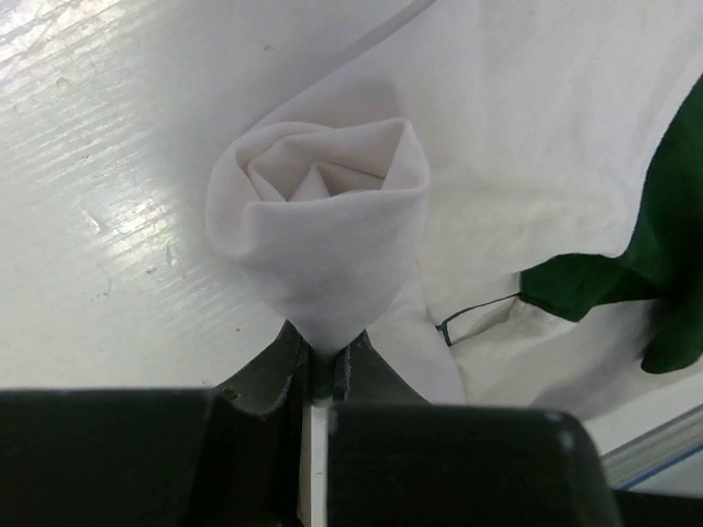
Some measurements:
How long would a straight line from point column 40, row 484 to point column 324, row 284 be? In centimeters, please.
8.1 cm.

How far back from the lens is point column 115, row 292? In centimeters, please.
13.8 cm.

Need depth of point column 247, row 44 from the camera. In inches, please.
4.3 in.

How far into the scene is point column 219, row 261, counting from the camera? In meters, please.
0.143 m.

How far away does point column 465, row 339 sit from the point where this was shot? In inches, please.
7.8 in.

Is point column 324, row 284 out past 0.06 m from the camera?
Yep.

